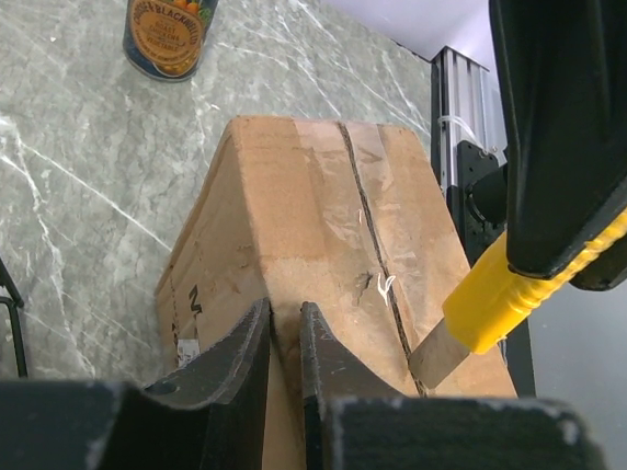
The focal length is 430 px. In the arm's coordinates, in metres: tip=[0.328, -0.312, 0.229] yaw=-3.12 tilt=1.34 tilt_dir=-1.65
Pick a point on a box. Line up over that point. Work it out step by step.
Box: at (326, 214)
Where the gripper would land: (287, 312)
Gap right in the picture ≈ 0.015 m
Gap up in the picture ≈ 0.044 m
Picture right, in the arm's axes = (cos(yaw), sin(yaw)) = (cos(-3.12), sin(-3.12)) = (-1.000, -0.022)
Picture up, in the arm's axes = (-sin(yaw), cos(yaw)) = (0.022, -1.000)
Move = gap right · picture right + gap up · picture up = 0.015 · (-1.000, -0.022) + 0.044 · (0.022, -1.000) = (-0.014, -0.044) m
Goal = tip + move = (0.328, -0.312) + (-0.014, -0.044) = (0.314, -0.356) m
Distance to move = √((-0.014)² + (-0.044)²) = 0.046 m
Lined up already (within 0.02 m)? 0.046 ≥ 0.02, so no
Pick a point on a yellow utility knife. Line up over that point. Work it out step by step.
Yellow utility knife: at (494, 297)
Where the gripper would land: (287, 312)
Gap right in the picture ≈ 0.041 m
Gap up in the picture ≈ -0.005 m, ignoring height (the point only appears above the landing spot because of the viewpoint)
Picture right, in the arm's axes = (cos(yaw), sin(yaw)) = (cos(-3.12), sin(-3.12)) = (-1.000, -0.022)
Picture up, in the arm's axes = (-sin(yaw), cos(yaw)) = (0.022, -1.000)
Move = gap right · picture right + gap up · picture up = 0.041 · (-1.000, -0.022) + (-0.005) · (0.022, -1.000) = (-0.041, 0.004) m
Goal = tip + move = (0.328, -0.312) + (-0.041, 0.004) = (0.287, -0.308) m
Distance to move = √((-0.041)² + 0.004²) = 0.041 m
Lined up already (within 0.02 m)? 0.041 ≥ 0.02, so no
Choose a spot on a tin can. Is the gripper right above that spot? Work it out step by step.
Tin can: at (166, 25)
Where the gripper would land: (287, 312)
Gap right in the picture ≈ -0.067 m
Gap up in the picture ≈ 0.288 m
Picture right, in the arm's axes = (cos(yaw), sin(yaw)) = (cos(-3.12), sin(-3.12)) = (-1.000, -0.022)
Picture up, in the arm's axes = (-sin(yaw), cos(yaw)) = (0.022, -1.000)
Move = gap right · picture right + gap up · picture up = -0.067 · (-1.000, -0.022) + 0.288 · (0.022, -1.000) = (0.073, -0.287) m
Goal = tip + move = (0.328, -0.312) + (0.073, -0.287) = (0.401, -0.599) m
Distance to move = √(0.073² + (-0.287)²) = 0.296 m
Lined up (within 0.02 m)? 0.296 ≥ 0.02, so no
